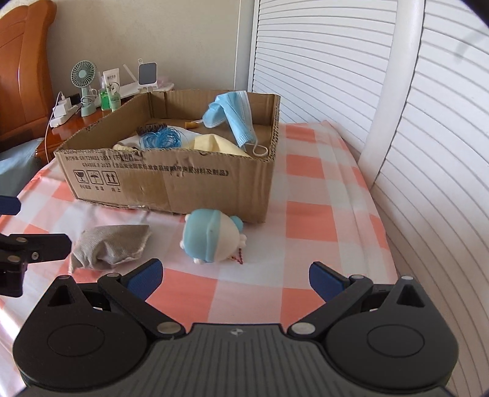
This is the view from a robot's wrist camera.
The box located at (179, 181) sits 0.206 m from the camera.
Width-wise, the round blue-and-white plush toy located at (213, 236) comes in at 0.055 m.
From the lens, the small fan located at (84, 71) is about 0.558 m away.
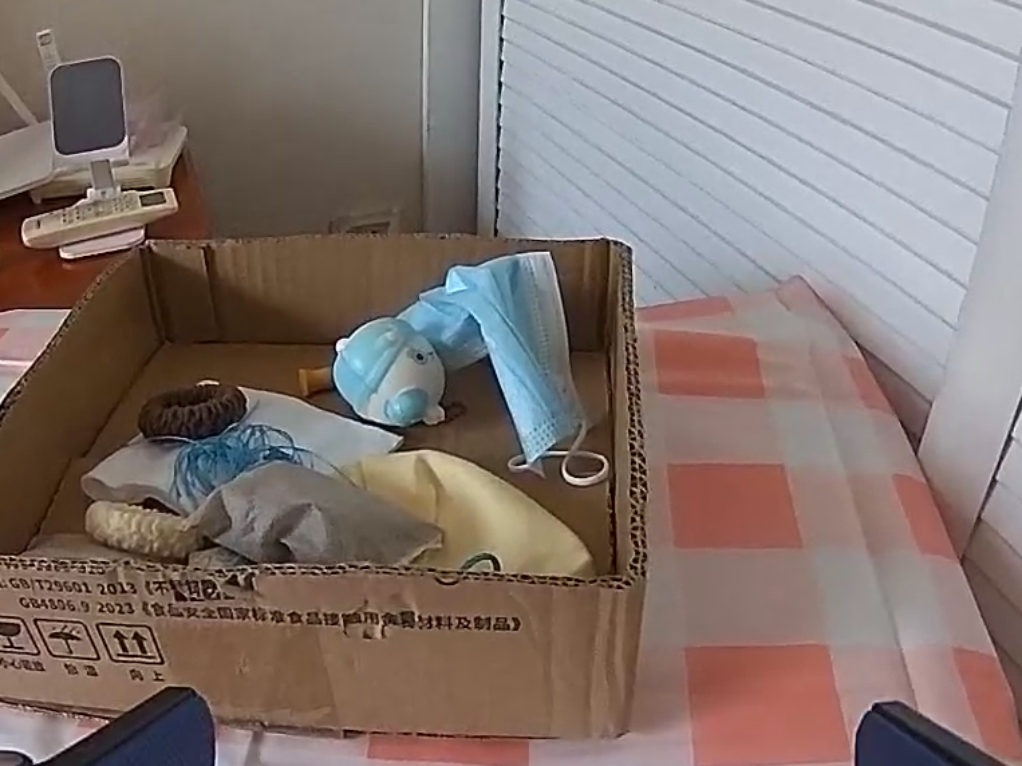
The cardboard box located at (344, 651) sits 0.305 m from the camera.
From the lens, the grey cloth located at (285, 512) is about 0.349 m away.
